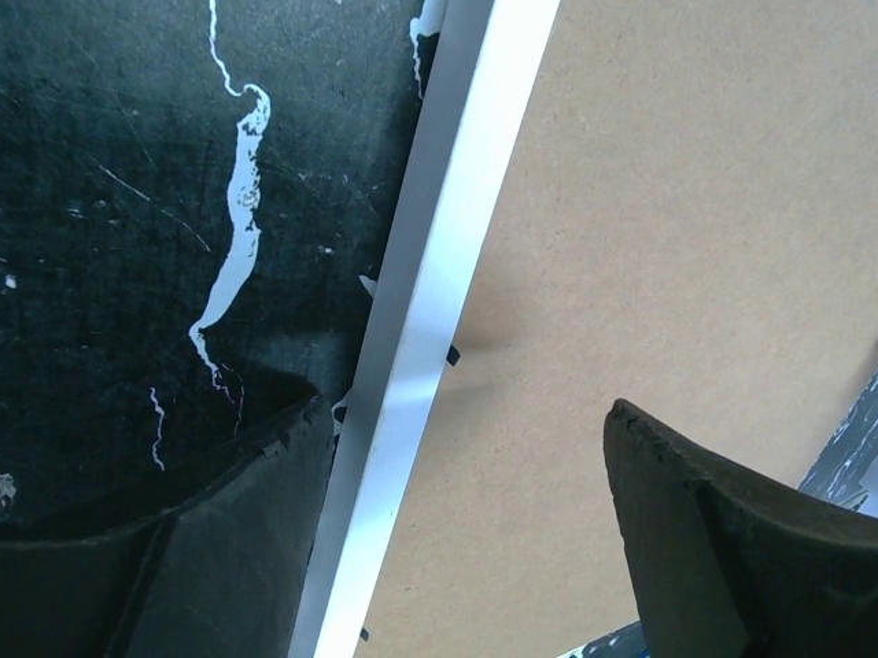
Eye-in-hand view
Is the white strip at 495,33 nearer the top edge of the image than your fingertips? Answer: Yes
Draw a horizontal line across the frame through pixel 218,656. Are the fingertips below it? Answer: No
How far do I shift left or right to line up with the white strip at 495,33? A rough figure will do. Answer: Right 6 millimeters
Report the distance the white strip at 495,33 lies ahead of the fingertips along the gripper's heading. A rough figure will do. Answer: 31 millimeters
